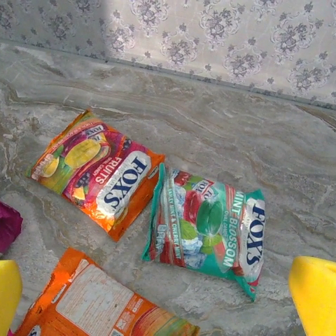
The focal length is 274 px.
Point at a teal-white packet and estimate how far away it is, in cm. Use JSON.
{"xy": [209, 224], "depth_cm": 31.3}
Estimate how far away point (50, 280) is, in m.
0.29
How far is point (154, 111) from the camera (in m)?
0.46
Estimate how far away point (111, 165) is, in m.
0.35
